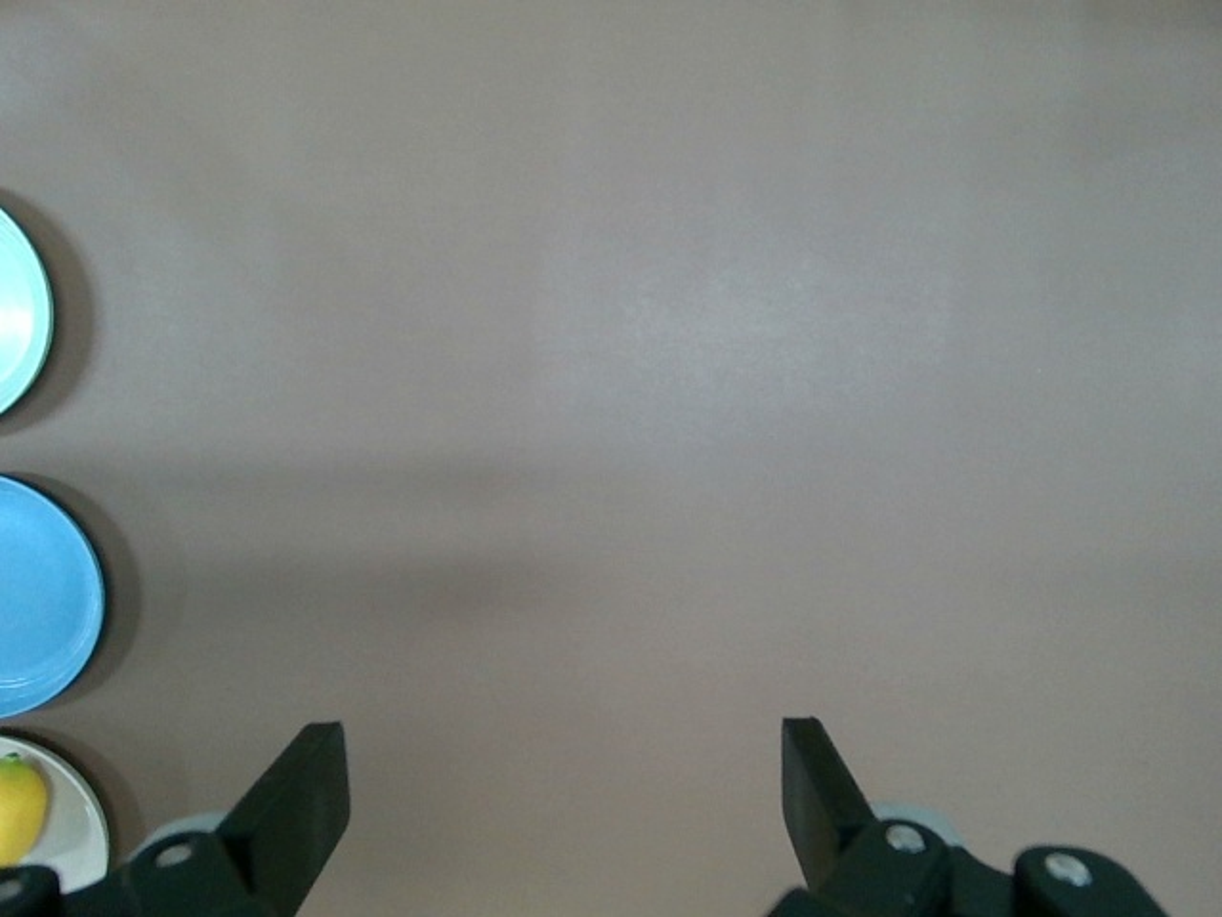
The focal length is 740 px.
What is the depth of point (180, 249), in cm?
57.7
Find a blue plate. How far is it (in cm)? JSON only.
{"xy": [52, 593], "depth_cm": 58.4}
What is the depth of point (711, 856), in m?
0.633
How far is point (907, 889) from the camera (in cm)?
9.4
